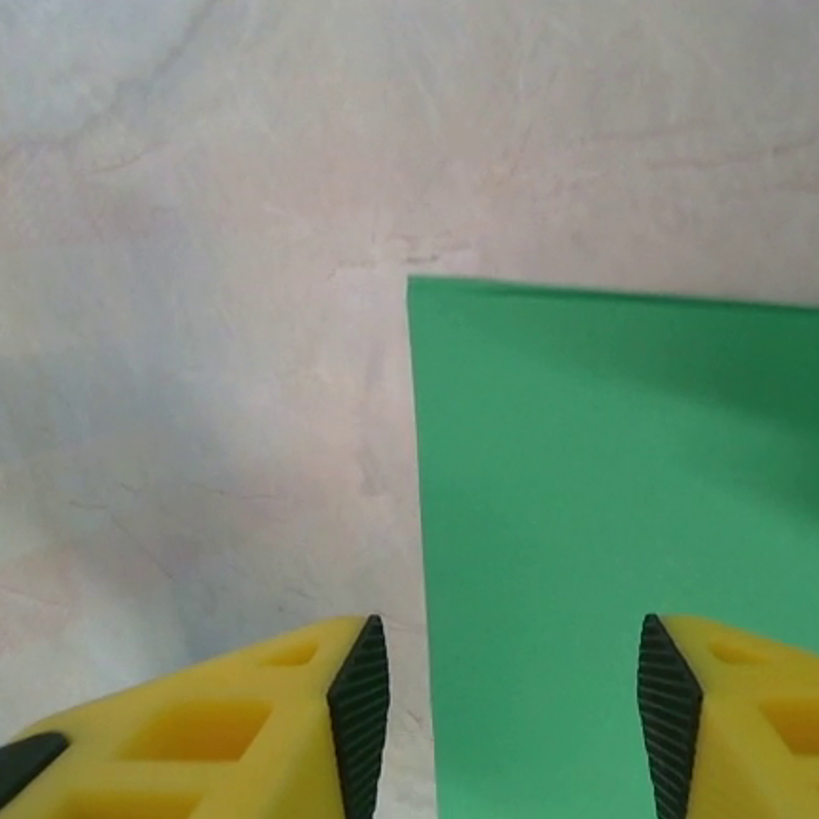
Query: How far left or right of the fingertips is the green sheet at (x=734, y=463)?
Result: Right by 3.4 centimeters.
Query: How far ahead of the fingertips is the green sheet, measured along the gripper's pointing direction?
Result: 2.8 centimeters.
Query: In the gripper's frame of reference, is the green sheet up or down from the jaws' axis, and how much?
Result: Up by 1.0 centimeters.
